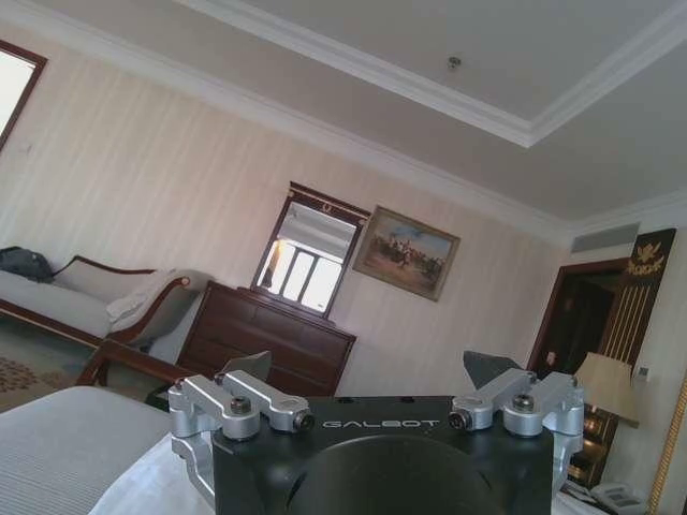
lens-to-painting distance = 12.3 feet.
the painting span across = 2.7 feet.
